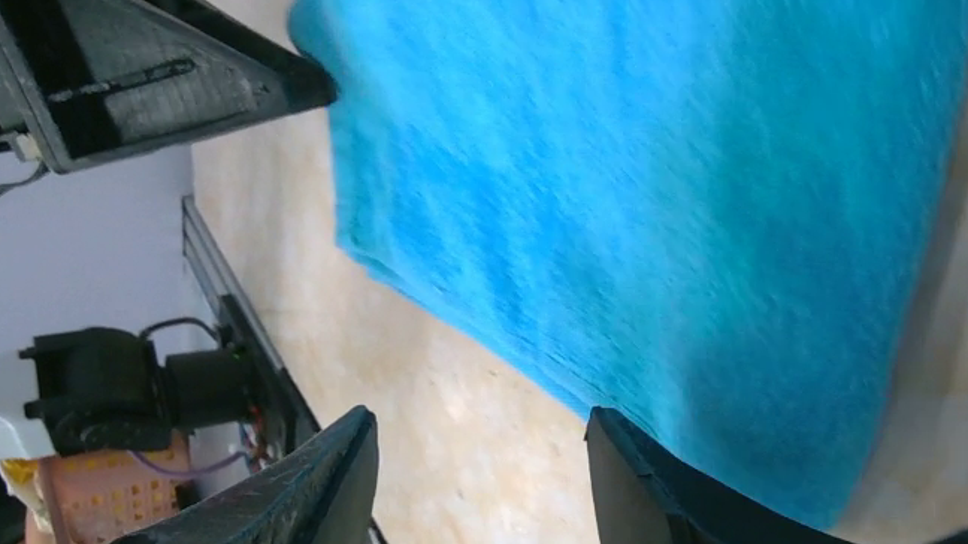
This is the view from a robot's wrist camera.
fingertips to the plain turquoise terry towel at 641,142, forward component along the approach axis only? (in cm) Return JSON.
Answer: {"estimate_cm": 5.5}
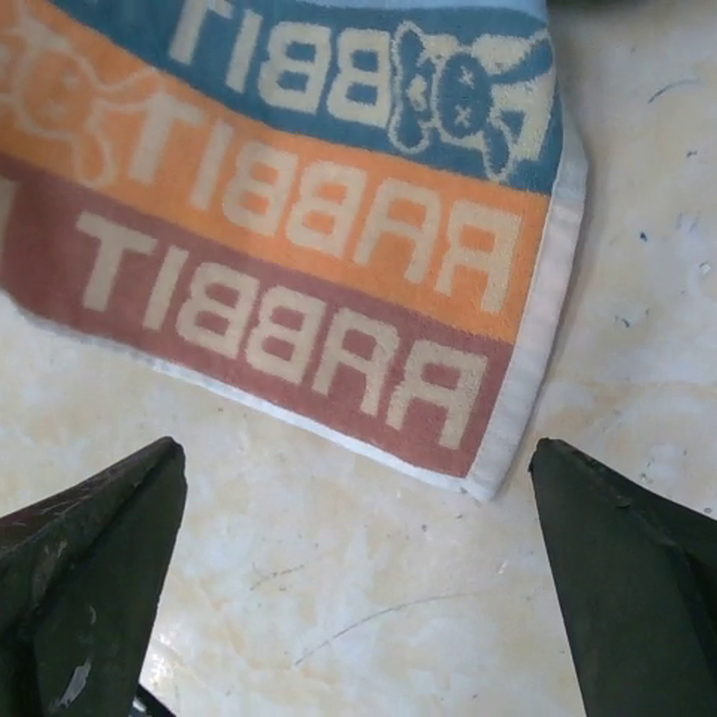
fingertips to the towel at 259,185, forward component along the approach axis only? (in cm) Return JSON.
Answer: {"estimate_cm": 19.1}
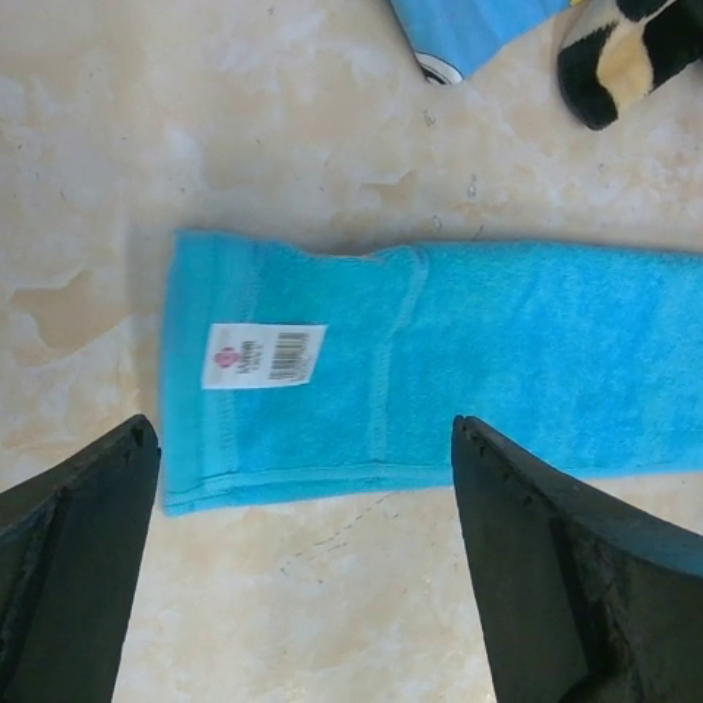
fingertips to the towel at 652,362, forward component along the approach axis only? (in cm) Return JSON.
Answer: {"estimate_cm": 13.8}
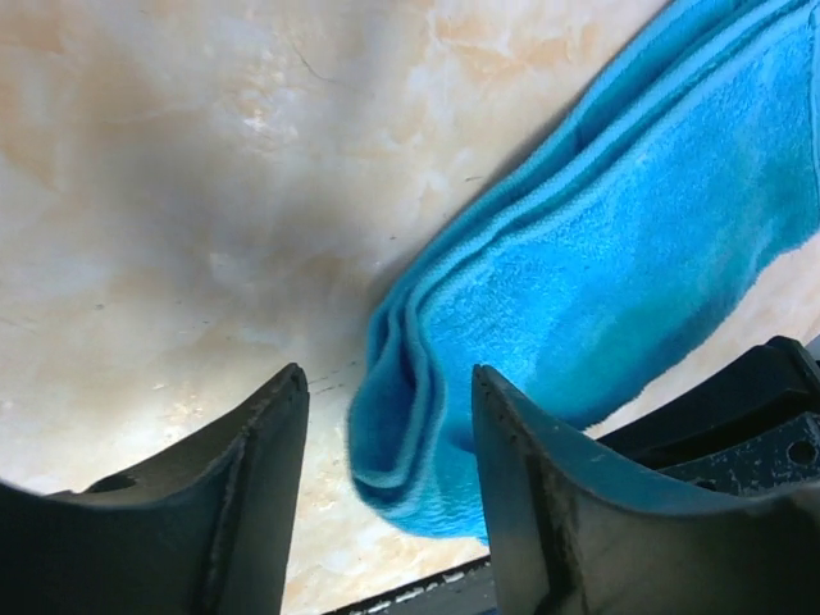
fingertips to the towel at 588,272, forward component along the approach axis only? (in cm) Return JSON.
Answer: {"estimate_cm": 6.5}
